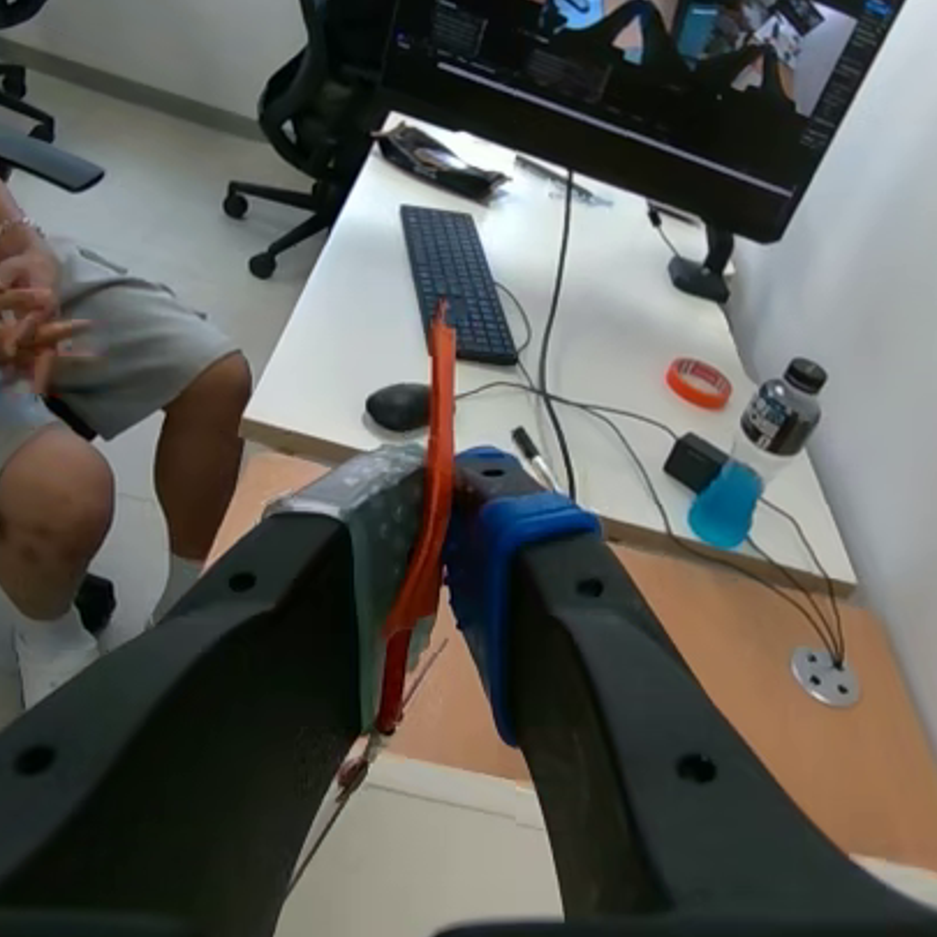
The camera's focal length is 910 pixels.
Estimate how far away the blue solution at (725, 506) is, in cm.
99.5
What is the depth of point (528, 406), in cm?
105.6
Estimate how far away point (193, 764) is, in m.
0.074
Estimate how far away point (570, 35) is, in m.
1.152
